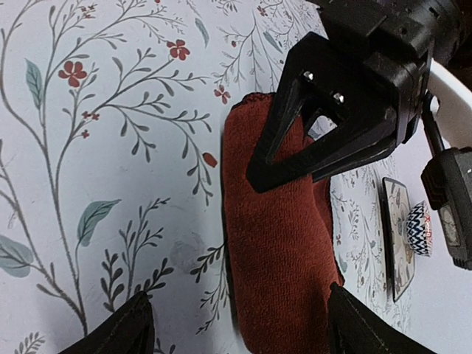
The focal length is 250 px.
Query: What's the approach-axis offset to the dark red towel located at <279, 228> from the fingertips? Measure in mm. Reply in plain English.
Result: The forward distance from the fingertips along the approach axis to the dark red towel located at <279, 228> is 34 millimeters.
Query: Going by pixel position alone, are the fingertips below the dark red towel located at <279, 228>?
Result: Yes.
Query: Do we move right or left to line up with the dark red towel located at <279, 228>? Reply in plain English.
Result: From the hand's current position, the dark red towel located at <279, 228> is to the right.
